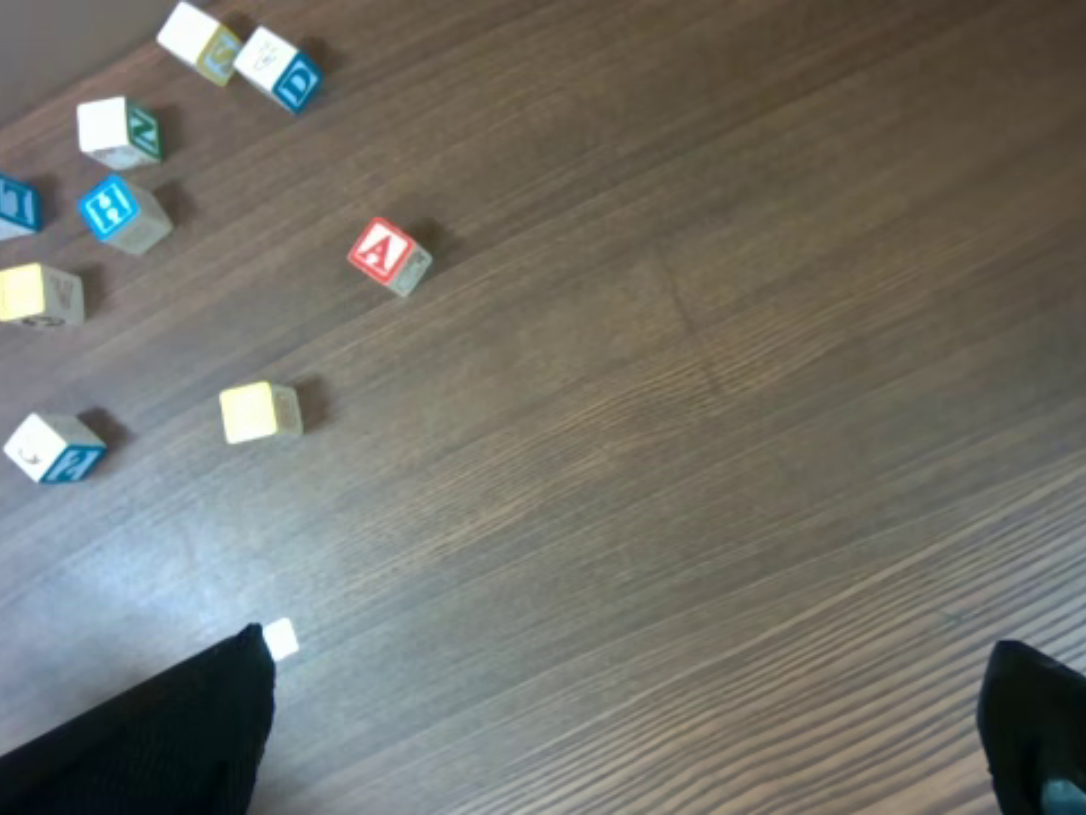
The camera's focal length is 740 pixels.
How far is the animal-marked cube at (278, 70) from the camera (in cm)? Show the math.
Actual size ≈ 3.2 cm
Edge pixels: (262, 92), (295, 48)
Size in pixels = √((295 − 262)² + (92 − 48)²) = 55 px
Depth = focal length × actual size / size in pixels = 740 × 3.2 / 55 = 43.1 cm
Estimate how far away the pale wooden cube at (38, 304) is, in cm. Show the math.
Actual size ≈ 3.7 cm
Edge pixels: (38, 266), (38, 327)
Size in pixels = 327 − 266 = 61 px
Depth = focal length × actual size / size in pixels = 740 × 3.7 / 61 = 44.9 cm
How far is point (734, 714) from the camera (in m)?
0.402
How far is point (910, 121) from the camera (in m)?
0.429
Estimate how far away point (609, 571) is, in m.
0.415
